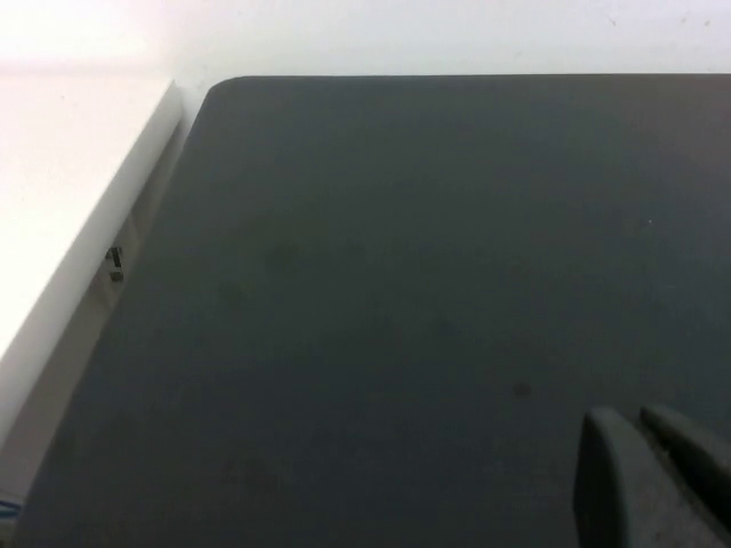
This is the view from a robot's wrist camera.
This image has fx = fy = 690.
whats closer to the camera point (383, 53) or point (122, 484) -> point (122, 484)
whats closer to the camera point (661, 280) or point (88, 430) -> point (88, 430)
whats closer to the camera point (533, 316) or point (441, 103) -> point (533, 316)
Camera distance of point (267, 191)? -> approximately 41.5 centimeters
Distance, point (122, 484) to point (383, 53)? -> approximately 38.8 centimeters
